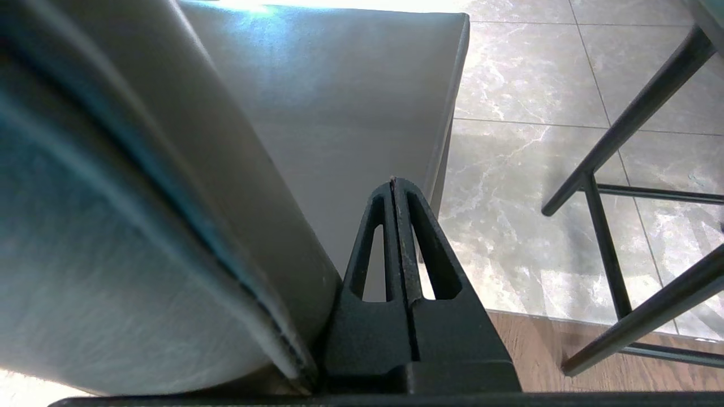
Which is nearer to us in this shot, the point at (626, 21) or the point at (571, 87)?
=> point at (571, 87)
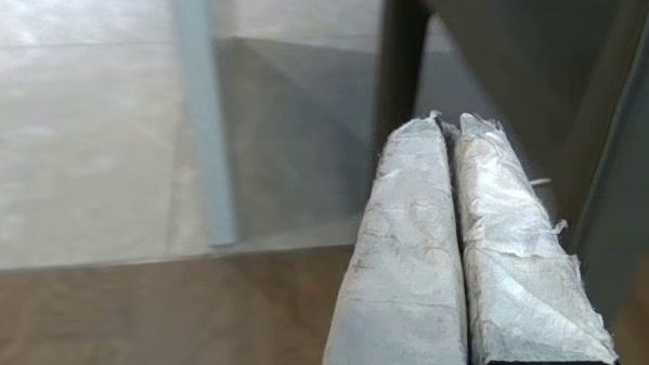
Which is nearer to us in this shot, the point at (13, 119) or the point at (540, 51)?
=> point at (540, 51)
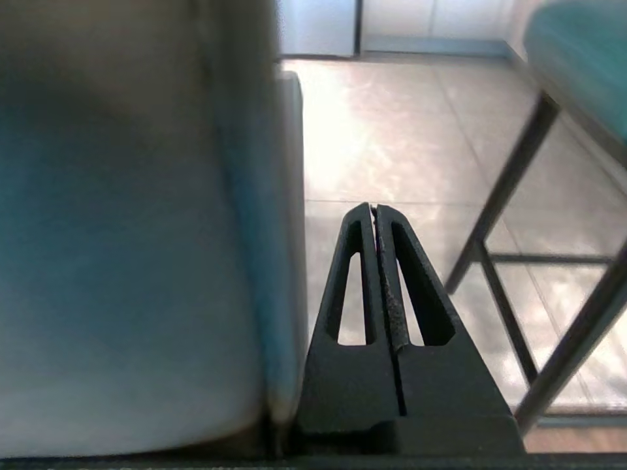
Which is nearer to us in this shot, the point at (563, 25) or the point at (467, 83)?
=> point at (563, 25)
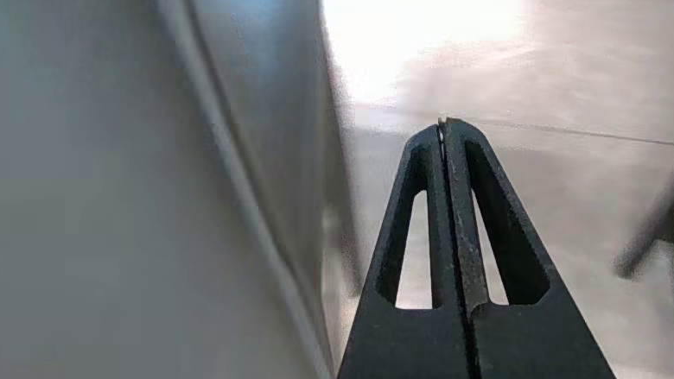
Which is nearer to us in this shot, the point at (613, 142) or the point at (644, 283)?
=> point at (644, 283)
